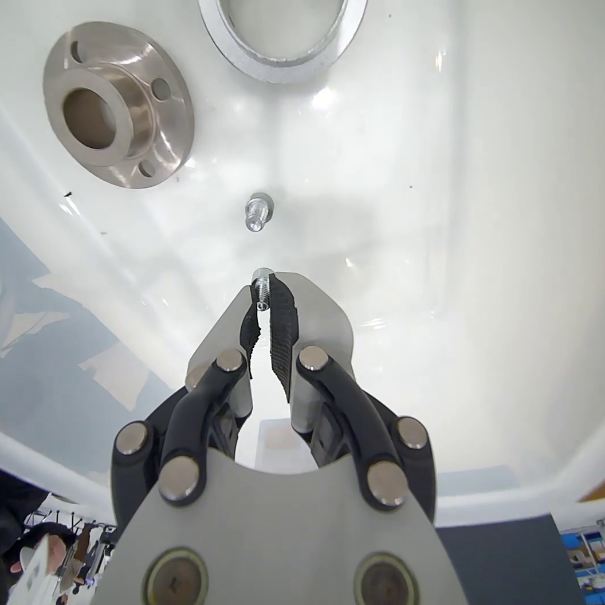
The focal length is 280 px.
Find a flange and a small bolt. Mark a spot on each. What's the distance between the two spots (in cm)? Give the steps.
Flange: at (118, 101), depth ≈ 8.2 cm
Small bolt: at (258, 211), depth ≈ 12.2 cm
Difference in the image plane ≈ 4.6 cm
Depth difference = 12.2 − 8.2 = 4.0 cm
Total distance = √(difference in the image plane² + depth difference²) = √(4.6² + 4.0²) = 6.1 cm
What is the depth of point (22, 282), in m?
0.169
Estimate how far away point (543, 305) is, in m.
0.156
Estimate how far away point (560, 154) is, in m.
0.104
